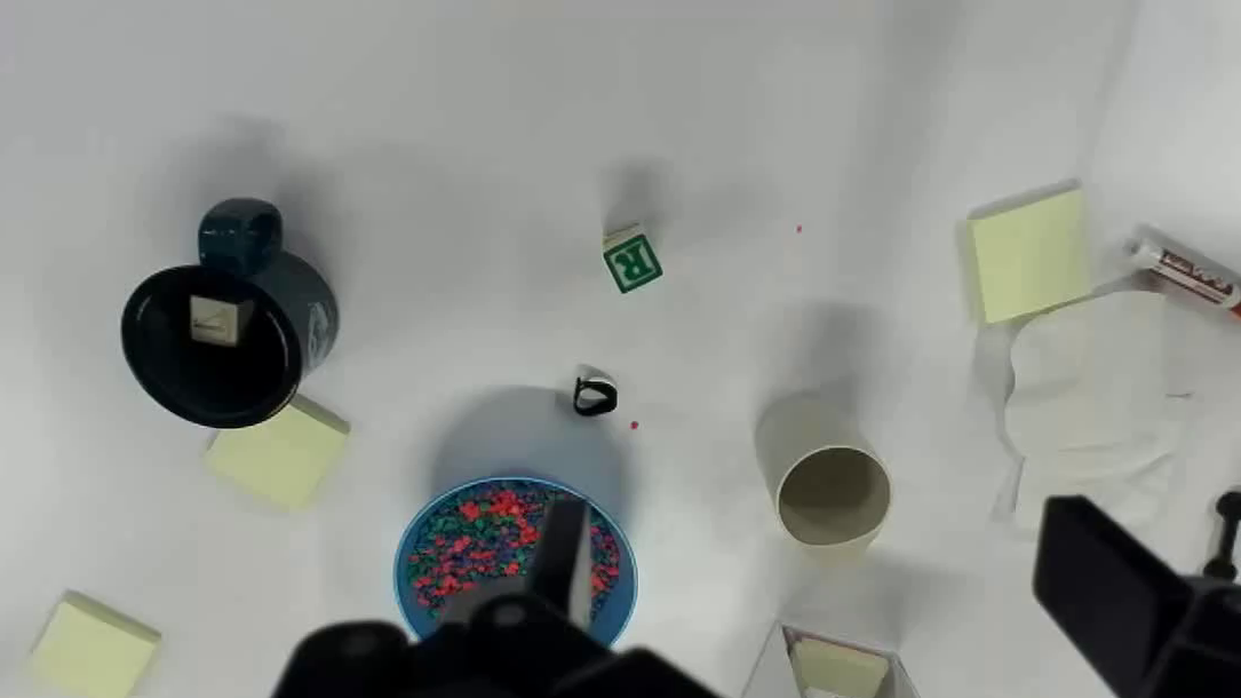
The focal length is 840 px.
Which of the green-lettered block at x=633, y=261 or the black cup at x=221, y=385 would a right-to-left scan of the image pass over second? the black cup
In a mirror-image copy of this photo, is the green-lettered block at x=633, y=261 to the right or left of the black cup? left
